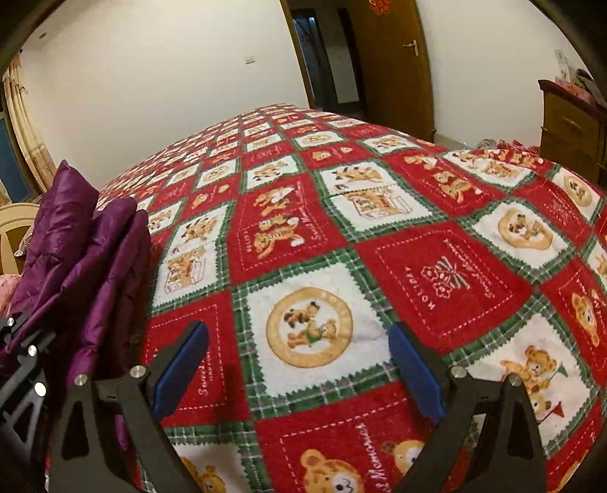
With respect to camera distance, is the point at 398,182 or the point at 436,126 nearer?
the point at 398,182

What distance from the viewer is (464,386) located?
54 millimetres

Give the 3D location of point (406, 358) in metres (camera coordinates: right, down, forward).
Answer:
(0.047, 0.043, 0.086)

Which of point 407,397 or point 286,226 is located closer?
point 407,397

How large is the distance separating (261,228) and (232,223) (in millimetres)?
40

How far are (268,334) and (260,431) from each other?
5.6 cm

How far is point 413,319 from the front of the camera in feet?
0.366

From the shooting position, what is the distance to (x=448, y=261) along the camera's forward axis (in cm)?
12.9

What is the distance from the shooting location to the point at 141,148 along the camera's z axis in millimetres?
1430

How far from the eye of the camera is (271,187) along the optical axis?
0.838ft

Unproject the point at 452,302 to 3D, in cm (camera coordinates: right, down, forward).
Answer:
(8.9, 2.4, 11.0)

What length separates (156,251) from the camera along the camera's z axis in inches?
8.83

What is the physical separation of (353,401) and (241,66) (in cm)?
195.9

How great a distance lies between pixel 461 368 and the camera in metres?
0.063

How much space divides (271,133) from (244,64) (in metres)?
1.462

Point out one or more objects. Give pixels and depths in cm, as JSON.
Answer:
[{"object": "bedspread", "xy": [436, 212], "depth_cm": 16.2}]

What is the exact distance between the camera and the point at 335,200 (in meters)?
0.203

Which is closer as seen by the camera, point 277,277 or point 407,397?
point 407,397
